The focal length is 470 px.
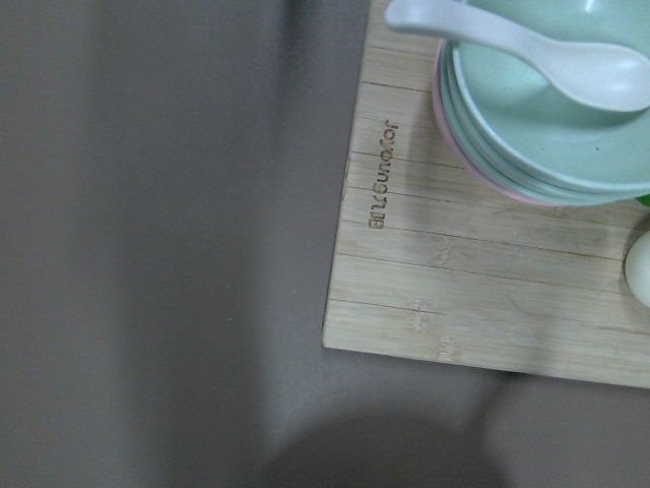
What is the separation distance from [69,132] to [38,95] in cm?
3.2

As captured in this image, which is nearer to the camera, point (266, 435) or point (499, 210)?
point (499, 210)

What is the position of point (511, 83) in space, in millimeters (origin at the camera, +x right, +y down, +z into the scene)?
(100, -86, 253)

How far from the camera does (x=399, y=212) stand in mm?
311

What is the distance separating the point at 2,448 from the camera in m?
0.332

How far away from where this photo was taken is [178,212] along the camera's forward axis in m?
0.323

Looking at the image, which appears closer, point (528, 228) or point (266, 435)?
point (528, 228)

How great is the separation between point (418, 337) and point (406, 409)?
0.197 ft

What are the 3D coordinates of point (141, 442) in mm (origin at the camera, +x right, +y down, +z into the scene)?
(-132, 143, 335)

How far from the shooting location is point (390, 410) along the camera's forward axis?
338 mm

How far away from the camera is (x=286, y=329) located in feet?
1.087

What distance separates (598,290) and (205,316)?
0.271 metres

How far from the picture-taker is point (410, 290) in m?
0.315

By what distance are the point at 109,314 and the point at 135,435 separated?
0.292ft

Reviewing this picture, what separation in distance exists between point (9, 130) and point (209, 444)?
0.257m

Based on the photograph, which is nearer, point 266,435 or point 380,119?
point 380,119

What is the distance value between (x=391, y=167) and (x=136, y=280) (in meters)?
0.191

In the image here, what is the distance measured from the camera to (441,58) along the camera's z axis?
0.768 ft

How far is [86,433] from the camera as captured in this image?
1.093ft

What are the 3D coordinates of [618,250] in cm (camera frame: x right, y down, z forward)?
(19.8, 0.5, 31.7)

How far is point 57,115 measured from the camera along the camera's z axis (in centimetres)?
31.5
